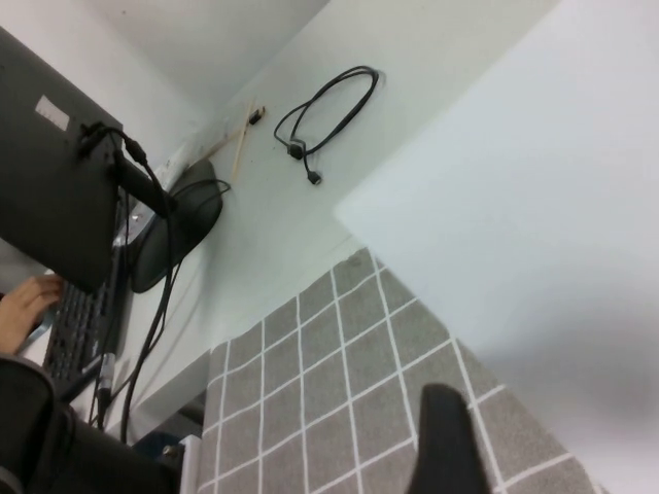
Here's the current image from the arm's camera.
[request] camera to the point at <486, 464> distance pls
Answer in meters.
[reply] 0.302 m
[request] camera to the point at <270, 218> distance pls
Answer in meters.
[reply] 0.674 m
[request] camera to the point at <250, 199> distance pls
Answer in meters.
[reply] 0.752 m
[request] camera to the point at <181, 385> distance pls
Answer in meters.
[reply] 0.622 m
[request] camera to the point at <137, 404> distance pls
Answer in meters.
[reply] 0.642 m
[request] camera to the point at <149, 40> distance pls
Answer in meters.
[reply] 1.142 m
